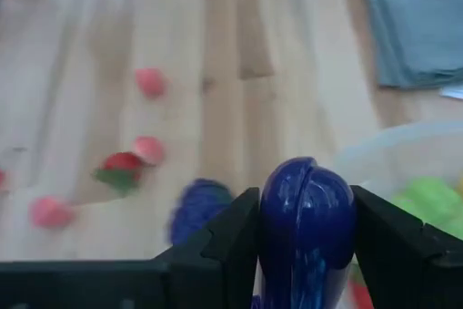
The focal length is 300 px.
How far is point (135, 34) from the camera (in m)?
0.382
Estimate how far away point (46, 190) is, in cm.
30.7
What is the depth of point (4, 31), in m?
0.422
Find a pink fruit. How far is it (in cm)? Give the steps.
Position in the image: (51, 213)
Edge pixels: (51, 196), (51, 227)
Size in pixels = 227 - 196 = 31 px
Physical size: about 2.8 cm
Depth = focal length * physical size / size in pixels = 300 * 2.8 / 31 = 27.1 cm
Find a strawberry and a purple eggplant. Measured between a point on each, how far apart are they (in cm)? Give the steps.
Strawberry: pixel (117, 172), depth: about 26.7 cm
Purple eggplant: pixel (307, 204), depth: about 8.2 cm
Gap across the image: about 15.2 cm
Depth gap = 26.7 - 8.2 = 18.5 cm
Total distance = sqrt(gap across the image^2 + depth gap^2) = sqrt(15.2^2 + 18.5^2) = 23.9 cm
